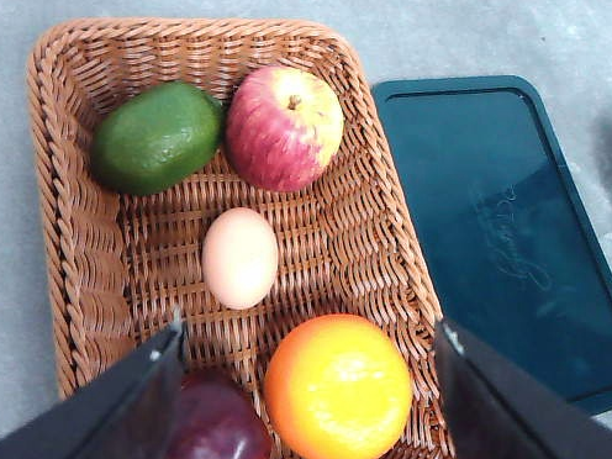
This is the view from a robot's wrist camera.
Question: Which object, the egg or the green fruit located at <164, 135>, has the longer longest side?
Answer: green fruit

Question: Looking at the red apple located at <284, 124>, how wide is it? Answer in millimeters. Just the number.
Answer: 69

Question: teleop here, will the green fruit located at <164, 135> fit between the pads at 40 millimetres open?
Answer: No

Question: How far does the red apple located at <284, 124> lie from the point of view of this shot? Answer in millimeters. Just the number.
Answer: 316

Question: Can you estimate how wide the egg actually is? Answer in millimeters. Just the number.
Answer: 42

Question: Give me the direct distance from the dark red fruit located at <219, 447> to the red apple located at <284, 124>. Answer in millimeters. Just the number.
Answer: 169

